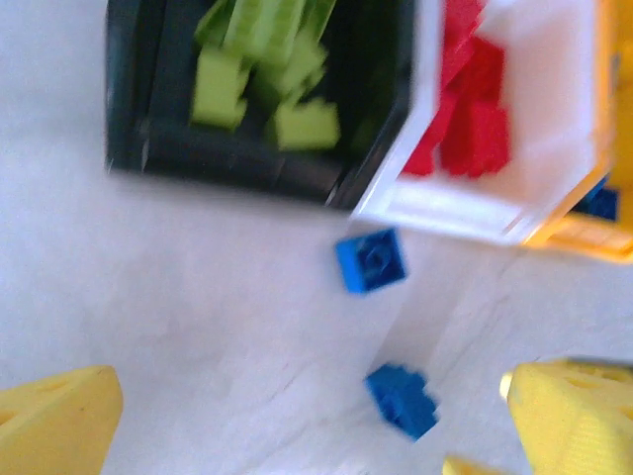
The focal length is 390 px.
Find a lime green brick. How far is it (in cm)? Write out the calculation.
Location: (262, 30)
Edges: (232, 16), (296, 35)
Size in pixels = sqrt((296 - 232)^2 + (35 - 16)^2) = 67 px
True size ≈ 3.2 cm
Distance = focal length * true size / size in pixels = 390 * 3.2 / 67 = 18.6 cm
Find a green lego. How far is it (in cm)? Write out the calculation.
Location: (300, 126)
Edges: (266, 126), (337, 123)
Size in pixels = sqrt((337 - 266)^2 + (126 - 123)^2) = 71 px
True size ≈ 3.7 cm
Distance = focal length * true size / size in pixels = 390 * 3.7 / 71 = 20.3 cm
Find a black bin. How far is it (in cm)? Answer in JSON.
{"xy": [368, 39], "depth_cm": 19.8}
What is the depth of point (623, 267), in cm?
33.9
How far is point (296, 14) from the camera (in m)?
0.190
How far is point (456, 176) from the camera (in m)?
0.264
